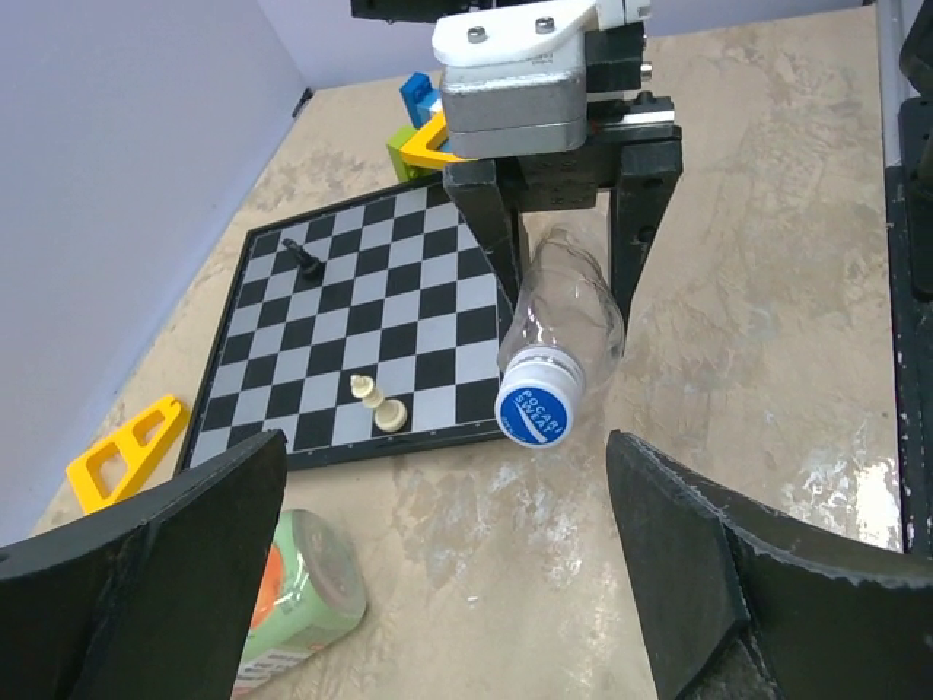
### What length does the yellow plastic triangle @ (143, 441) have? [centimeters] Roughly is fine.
12

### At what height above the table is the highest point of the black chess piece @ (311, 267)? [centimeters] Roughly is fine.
6

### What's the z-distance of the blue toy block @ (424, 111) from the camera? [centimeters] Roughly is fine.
64

